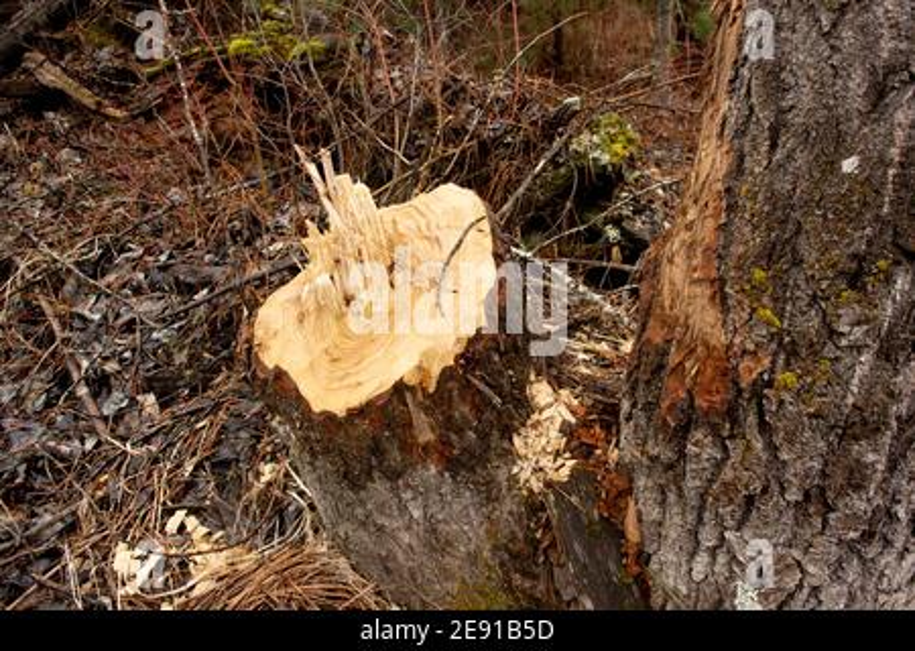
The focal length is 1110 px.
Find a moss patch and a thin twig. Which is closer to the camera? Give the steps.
Moss patch: at (604, 143), depth ≈ 214.9 cm
Thin twig: at (76, 373), depth ≈ 180.5 cm
Compare the depths: 180.5 < 214.9
Answer: thin twig
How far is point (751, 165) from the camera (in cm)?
108.7
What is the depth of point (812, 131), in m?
1.051
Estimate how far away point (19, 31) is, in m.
2.782
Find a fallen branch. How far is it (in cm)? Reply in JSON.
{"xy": [232, 287], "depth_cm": 181.6}
